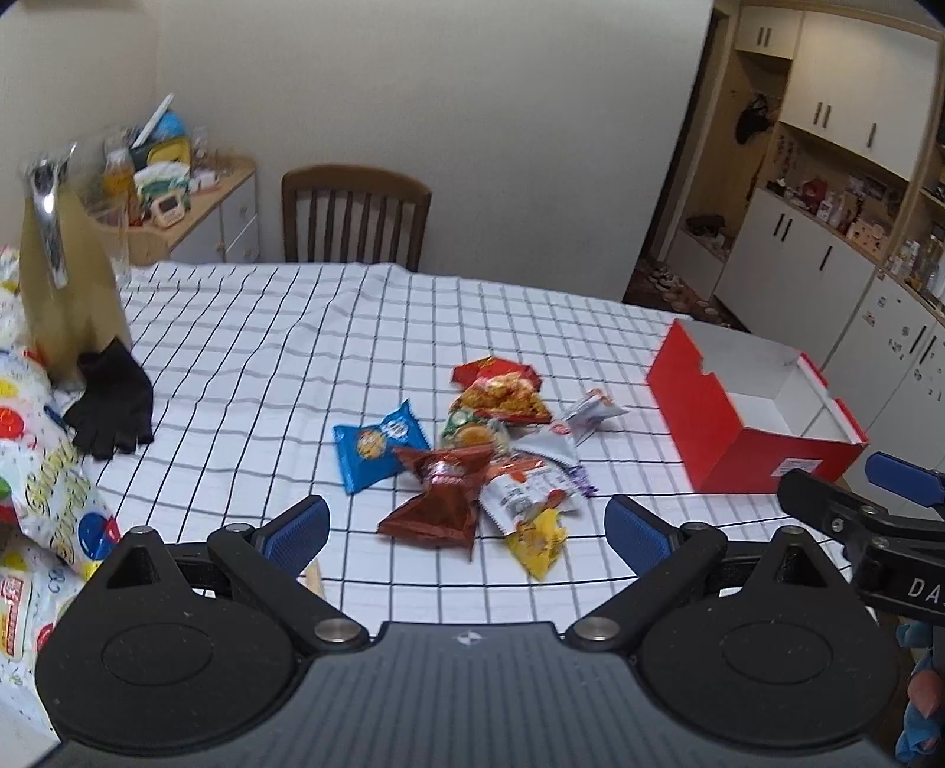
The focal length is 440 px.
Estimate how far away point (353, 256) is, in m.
1.287
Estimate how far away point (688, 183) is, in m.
2.643
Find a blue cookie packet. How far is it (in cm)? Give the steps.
Position in the image: (365, 449)
Endpoints: (339, 462), (422, 432)
Apparent size = √((422 − 339)² + (462 − 432)²) = 88 px
Actual size ≈ 8.3 cm
Distance from the camera = focal length × actual size ÷ apparent size = 440 × 8.3 ÷ 88 = 41.5 cm
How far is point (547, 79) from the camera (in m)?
1.020
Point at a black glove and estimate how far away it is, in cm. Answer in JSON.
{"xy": [110, 417], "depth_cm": 36.6}
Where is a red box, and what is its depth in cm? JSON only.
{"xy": [703, 380], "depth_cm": 46.2}
